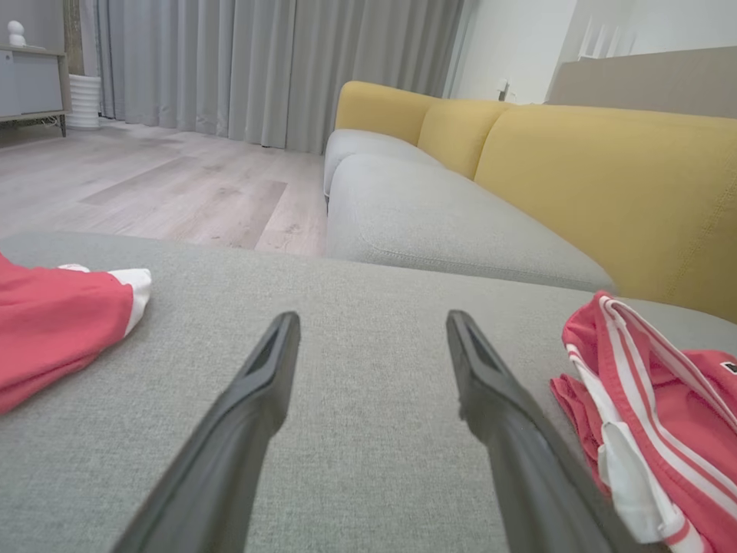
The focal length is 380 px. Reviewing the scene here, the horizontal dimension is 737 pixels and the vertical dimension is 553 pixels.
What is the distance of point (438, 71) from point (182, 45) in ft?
7.337

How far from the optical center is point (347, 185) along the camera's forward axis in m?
1.126

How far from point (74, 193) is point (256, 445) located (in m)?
1.960

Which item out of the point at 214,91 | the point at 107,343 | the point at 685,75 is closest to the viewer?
the point at 107,343

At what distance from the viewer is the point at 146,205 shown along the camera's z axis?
1.579 metres

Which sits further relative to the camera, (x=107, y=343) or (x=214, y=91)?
(x=214, y=91)

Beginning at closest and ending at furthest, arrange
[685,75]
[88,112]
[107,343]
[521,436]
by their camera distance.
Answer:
[521,436] < [107,343] < [685,75] < [88,112]

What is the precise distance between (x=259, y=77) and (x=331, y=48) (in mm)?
683

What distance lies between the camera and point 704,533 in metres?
0.168

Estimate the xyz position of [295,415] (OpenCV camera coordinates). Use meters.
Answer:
(-0.044, 0.085, 0.225)

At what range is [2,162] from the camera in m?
1.754

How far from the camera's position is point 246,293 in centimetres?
34.3

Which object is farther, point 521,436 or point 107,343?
point 107,343

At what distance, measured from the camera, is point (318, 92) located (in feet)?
11.341

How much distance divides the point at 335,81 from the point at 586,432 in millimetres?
3717

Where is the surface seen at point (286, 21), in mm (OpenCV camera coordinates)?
(-685, -2141, 3189)

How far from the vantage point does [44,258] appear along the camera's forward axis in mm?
359

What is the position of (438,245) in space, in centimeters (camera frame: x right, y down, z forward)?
(13.0, -5.7, 69.7)

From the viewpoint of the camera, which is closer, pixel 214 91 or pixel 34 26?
pixel 34 26

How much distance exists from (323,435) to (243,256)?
27.2cm

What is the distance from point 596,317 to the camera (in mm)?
248

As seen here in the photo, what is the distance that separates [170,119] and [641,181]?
12.258ft

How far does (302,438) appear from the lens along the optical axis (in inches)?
8.35
